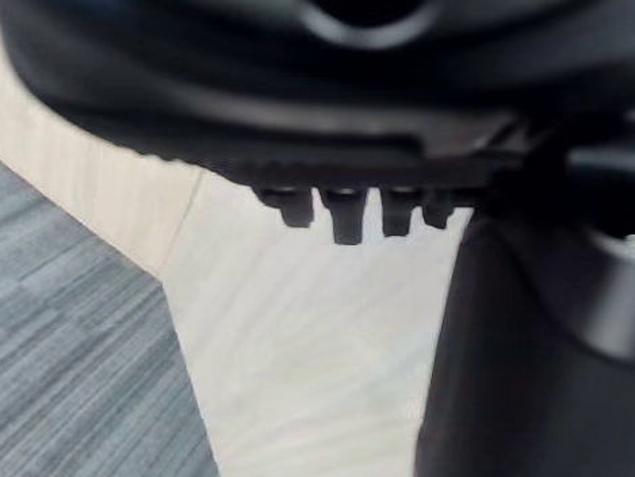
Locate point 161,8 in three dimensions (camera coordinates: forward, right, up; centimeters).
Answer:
(4.4, -1.5, 2.3)

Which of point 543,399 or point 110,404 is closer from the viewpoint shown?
point 543,399

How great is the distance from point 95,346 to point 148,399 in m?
0.106

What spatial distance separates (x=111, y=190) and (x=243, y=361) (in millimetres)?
307

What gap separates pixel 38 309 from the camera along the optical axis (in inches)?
24.82

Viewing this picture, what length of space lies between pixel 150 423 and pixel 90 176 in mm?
358

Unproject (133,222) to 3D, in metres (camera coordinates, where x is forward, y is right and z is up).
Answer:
(0.664, -0.273, 0.021)

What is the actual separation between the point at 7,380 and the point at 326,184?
660mm

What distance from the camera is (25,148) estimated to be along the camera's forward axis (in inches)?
26.63

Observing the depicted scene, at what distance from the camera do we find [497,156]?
0.164 ft

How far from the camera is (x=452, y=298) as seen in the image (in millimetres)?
59

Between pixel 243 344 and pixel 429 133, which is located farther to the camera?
pixel 243 344

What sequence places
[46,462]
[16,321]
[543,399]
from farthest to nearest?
1. [16,321]
2. [46,462]
3. [543,399]

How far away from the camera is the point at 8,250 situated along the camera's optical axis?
0.662m

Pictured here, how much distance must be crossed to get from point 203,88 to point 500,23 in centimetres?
3.2

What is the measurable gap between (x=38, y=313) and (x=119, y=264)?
0.415 feet

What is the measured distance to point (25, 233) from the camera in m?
0.684

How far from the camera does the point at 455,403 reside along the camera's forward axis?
2.26 inches

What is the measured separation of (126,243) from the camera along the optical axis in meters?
0.706

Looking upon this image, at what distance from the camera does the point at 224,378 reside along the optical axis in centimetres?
60.8

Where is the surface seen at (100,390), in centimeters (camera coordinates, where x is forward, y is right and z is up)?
(60.2, -29.1, -20.9)

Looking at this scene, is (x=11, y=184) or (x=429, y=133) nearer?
(x=429, y=133)

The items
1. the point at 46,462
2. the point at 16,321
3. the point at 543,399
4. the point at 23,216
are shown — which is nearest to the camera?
the point at 543,399
